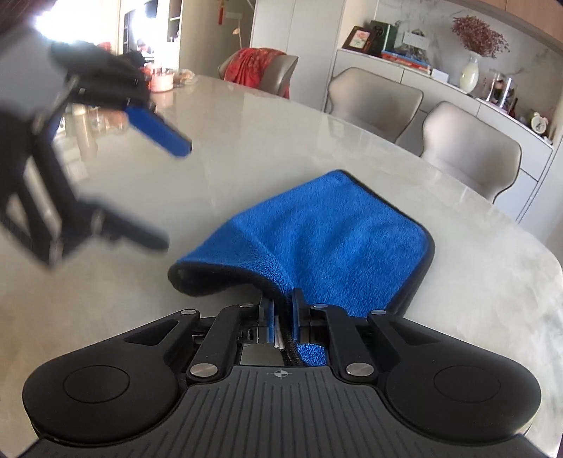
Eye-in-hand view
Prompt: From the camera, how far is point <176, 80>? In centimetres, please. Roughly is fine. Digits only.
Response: 81

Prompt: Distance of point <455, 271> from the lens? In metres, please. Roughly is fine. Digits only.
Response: 0.28

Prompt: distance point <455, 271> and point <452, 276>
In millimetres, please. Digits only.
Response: 12

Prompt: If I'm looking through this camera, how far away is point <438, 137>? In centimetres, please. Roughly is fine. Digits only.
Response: 92

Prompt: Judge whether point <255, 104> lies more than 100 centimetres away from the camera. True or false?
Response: false

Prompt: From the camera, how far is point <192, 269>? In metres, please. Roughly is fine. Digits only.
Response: 0.17

